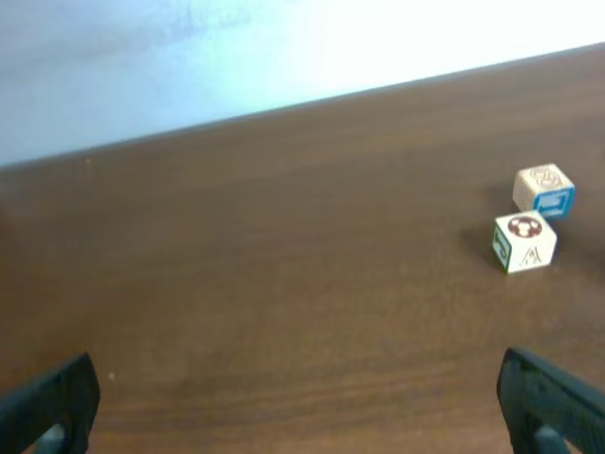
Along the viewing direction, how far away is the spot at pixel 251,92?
55.3 centimeters.
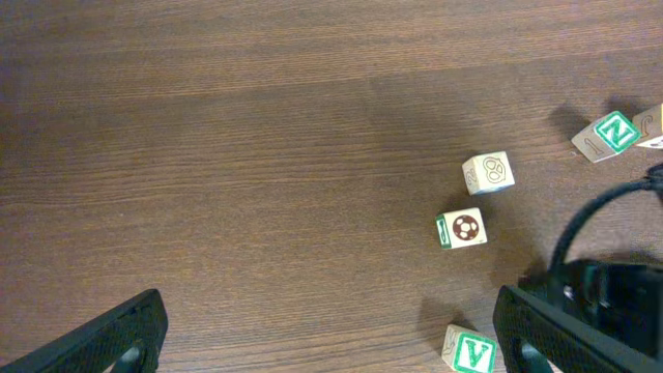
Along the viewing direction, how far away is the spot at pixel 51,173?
33.6 centimeters.
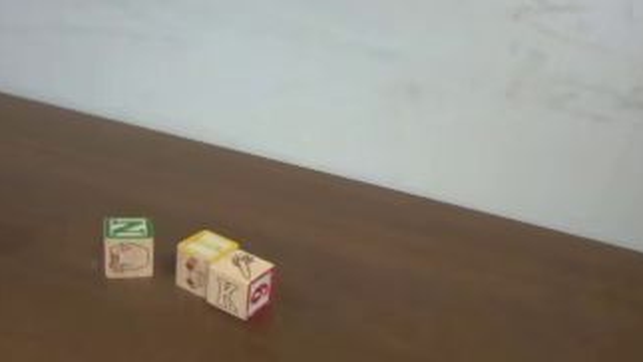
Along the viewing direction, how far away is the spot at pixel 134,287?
42.8 centimeters.
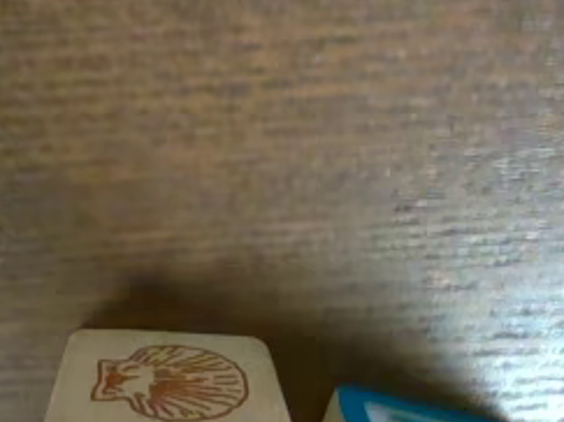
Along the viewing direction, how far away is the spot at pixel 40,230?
10.4 centimeters.
